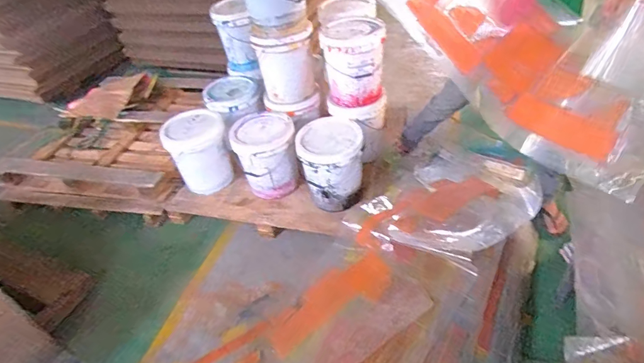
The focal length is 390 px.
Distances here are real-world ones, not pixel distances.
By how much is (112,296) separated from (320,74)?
1489mm

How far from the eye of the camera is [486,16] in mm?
1386

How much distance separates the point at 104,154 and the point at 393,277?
188.5cm

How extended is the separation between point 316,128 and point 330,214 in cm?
40.7

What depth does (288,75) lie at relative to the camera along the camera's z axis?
192.2 centimetres

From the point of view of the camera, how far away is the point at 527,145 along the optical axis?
1.079 meters

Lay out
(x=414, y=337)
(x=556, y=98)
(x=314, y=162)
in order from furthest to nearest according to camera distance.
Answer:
(x=314, y=162) → (x=414, y=337) → (x=556, y=98)

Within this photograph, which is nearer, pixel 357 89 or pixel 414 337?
pixel 414 337

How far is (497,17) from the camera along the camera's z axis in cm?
136.6

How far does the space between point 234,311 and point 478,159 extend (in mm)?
1468

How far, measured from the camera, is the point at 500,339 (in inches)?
51.89

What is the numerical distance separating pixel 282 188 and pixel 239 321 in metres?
0.642

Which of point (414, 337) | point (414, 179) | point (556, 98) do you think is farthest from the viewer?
point (414, 179)

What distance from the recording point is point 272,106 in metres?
2.016

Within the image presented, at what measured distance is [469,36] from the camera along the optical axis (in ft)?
4.688

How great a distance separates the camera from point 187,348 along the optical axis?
5.140 ft

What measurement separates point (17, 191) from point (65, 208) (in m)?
0.369

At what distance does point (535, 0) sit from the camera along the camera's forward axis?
125.9cm

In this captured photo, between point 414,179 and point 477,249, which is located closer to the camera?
point 477,249

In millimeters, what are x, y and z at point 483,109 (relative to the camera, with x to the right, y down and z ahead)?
(571, -254, 1362)

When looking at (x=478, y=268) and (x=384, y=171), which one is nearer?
(x=478, y=268)

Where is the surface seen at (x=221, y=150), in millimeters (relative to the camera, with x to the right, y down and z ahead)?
(-504, -155, 1971)

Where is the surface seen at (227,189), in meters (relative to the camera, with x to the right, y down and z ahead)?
(-0.497, 0.039, 2.084)
